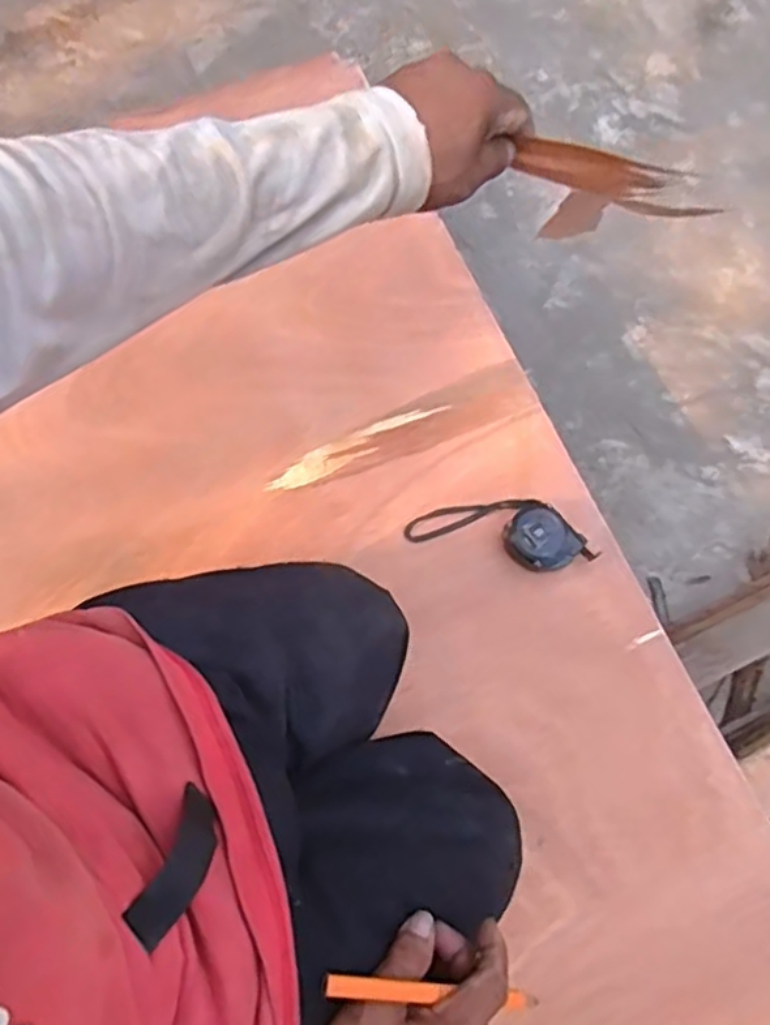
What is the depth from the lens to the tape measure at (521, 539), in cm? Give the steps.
Opposite edges: (421, 515), (597, 557)
True size across the line of sight ~ 17.5 cm
Size in pixels = sqrt((597 - 421)**2 + (557 - 515)**2) = 181 px
Focal length ~ 810 px
Depth = focal length * true size / size in pixels = 810 * 17.5 / 181 = 78.3 cm
